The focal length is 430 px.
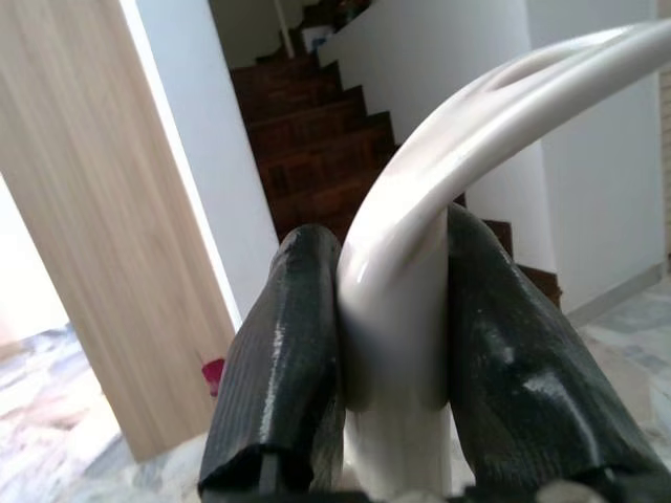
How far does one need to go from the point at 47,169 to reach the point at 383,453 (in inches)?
54.76

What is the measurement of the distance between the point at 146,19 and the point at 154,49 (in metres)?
0.060

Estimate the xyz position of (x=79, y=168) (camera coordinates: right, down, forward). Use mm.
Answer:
(-731, -214, 1209)

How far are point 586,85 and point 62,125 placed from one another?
1.401 m

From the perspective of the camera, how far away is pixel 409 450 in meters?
0.080

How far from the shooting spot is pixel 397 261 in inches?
2.38

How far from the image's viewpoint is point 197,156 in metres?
0.931

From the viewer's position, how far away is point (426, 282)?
63 millimetres

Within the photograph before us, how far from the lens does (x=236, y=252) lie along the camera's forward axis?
979 millimetres

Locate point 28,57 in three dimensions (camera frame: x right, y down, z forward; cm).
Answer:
(-81.5, -49.5, 113.4)

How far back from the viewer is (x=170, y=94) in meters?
0.902

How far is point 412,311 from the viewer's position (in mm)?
64

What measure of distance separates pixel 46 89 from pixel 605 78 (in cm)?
142.0

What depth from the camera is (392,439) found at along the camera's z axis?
0.259 ft

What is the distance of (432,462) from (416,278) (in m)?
0.045

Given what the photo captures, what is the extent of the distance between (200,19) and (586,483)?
40.65 inches

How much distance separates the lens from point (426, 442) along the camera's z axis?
0.081 meters

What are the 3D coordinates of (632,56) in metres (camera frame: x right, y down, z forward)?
(0.059, -0.037, 0.084)
